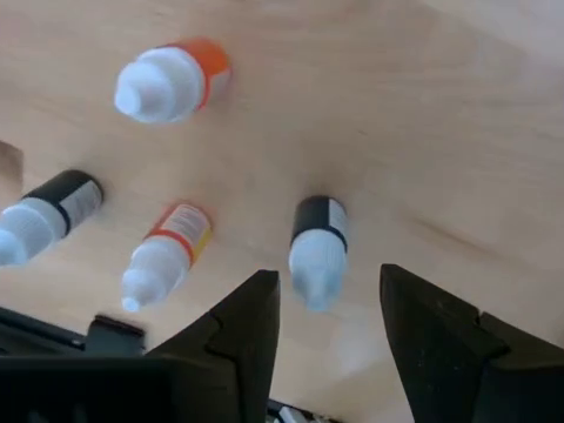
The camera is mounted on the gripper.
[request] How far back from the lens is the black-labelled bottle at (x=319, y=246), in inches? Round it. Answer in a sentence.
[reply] The distance from the camera to the black-labelled bottle at (x=319, y=246) is 4 in.
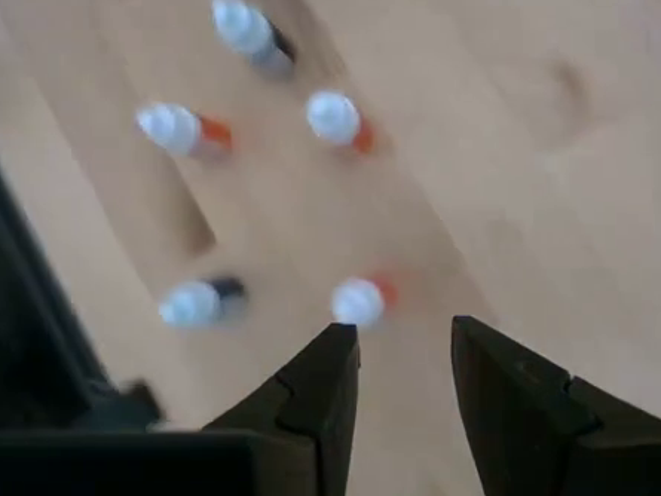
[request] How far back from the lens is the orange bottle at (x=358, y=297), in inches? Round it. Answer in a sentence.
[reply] The distance from the camera to the orange bottle at (x=358, y=297) is 7 in.
